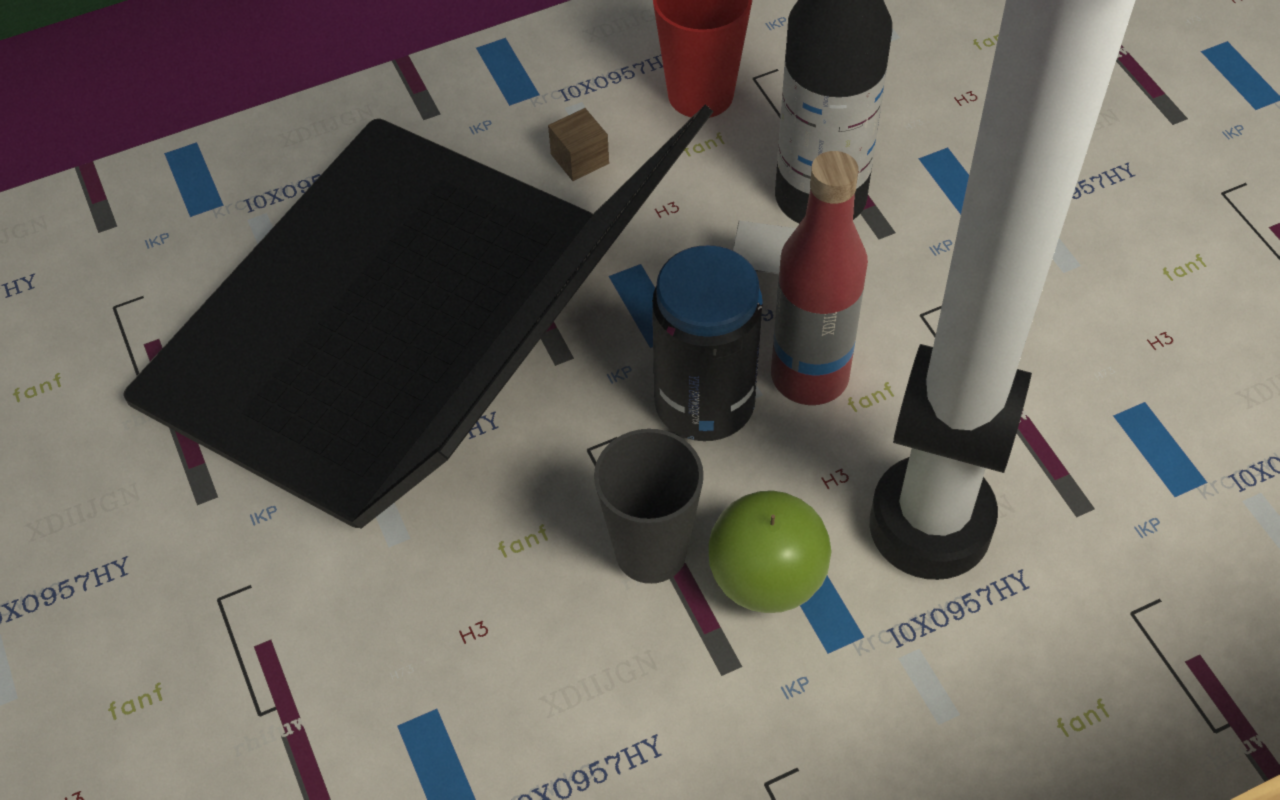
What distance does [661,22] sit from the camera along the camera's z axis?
1.29 meters

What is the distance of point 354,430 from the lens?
46.91 inches

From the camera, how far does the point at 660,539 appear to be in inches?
41.87

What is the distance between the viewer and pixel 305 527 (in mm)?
1162

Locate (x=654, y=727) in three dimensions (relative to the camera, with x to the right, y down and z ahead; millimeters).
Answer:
(10, 218, 1073)

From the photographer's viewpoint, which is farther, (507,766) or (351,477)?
(351,477)

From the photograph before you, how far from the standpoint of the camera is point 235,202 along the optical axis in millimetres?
1333

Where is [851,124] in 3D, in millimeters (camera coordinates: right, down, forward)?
(158, -206, 1207)

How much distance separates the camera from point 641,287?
1.28 m

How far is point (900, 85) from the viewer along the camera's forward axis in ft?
4.57

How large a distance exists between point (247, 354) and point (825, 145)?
0.47 m

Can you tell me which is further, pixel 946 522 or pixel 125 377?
pixel 125 377

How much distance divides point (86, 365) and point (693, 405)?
47.5cm

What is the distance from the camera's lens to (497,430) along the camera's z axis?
1.21 metres

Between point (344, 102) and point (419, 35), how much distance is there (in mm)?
1164

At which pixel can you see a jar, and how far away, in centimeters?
(706,342), 108.8 centimeters

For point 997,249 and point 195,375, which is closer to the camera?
point 997,249

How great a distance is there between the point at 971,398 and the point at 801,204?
37.7 centimetres

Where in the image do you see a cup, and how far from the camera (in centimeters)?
(649, 491), 112.6 centimeters
